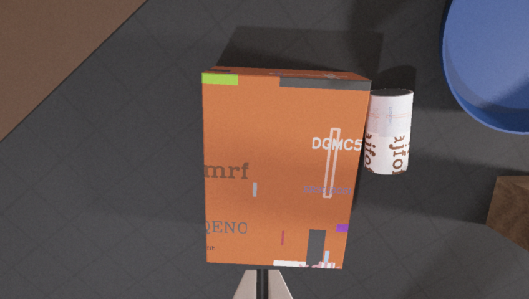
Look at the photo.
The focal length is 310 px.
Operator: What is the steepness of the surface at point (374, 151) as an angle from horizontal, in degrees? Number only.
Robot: 51
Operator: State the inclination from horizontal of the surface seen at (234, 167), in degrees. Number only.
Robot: 0
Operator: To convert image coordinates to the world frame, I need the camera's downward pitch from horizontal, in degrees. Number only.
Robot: 70
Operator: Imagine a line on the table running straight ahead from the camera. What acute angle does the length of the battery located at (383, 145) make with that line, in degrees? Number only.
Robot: 8
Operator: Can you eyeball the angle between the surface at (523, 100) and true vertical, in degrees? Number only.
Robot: 90
